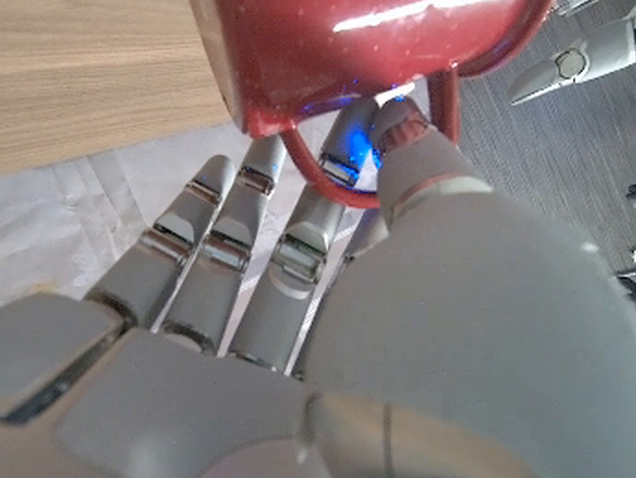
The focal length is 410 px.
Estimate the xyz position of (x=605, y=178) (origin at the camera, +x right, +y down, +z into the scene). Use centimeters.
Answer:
(137.4, -26.4, 217.8)

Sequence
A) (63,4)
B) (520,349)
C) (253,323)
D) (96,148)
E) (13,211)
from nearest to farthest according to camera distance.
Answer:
1. (520,349)
2. (253,323)
3. (63,4)
4. (13,211)
5. (96,148)

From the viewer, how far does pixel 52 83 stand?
293 mm

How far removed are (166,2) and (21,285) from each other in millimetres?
267

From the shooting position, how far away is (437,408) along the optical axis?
53mm

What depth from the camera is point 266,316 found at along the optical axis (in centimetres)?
10.6

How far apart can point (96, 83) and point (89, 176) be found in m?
0.134

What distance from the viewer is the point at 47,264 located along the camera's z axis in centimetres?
37.3

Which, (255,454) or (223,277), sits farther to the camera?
(223,277)

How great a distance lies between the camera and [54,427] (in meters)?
0.053

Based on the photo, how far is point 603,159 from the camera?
2160mm

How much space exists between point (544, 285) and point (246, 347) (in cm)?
6.6

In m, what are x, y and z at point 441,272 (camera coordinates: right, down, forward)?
(0.018, 0.005, 0.064)

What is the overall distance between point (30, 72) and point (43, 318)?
0.282 m

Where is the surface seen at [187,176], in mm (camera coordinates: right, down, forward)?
(-166, -72, 504)

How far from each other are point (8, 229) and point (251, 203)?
36.0 centimetres

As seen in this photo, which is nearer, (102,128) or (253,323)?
(253,323)

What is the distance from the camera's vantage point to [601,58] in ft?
0.838

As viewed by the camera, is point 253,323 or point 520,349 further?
point 253,323

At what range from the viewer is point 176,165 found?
50.0cm

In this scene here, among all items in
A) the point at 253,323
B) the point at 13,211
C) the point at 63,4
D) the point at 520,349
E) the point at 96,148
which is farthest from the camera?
the point at 96,148

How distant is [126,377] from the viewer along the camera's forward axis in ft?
0.201
